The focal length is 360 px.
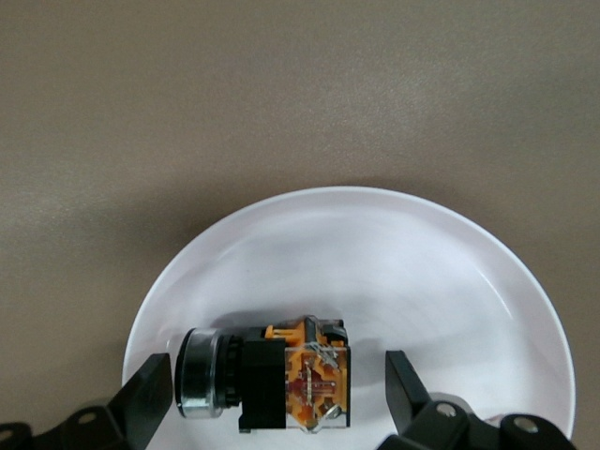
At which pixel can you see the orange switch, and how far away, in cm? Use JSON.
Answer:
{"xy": [267, 377], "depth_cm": 13.8}

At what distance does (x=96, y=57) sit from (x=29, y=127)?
0.04 meters

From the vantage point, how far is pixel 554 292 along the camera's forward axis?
0.16 metres

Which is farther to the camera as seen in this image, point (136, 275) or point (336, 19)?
point (136, 275)

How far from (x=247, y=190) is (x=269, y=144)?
22 millimetres

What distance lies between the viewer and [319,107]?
0.495 feet

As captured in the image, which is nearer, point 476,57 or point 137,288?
point 476,57

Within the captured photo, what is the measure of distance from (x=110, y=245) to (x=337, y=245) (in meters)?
0.10

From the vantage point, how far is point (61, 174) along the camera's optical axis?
0.523 ft

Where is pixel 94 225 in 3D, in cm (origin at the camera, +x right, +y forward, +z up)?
(-9.4, 16.3, 0.0)

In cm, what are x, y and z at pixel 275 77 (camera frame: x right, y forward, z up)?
(-1.1, 15.0, 6.2)

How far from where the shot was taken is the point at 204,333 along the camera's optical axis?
0.507ft

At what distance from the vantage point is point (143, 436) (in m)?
0.12

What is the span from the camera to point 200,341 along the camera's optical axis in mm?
149

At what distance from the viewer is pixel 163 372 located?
141mm

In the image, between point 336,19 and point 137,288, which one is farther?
point 137,288

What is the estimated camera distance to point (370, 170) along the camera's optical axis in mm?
155

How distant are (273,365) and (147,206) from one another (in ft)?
0.29
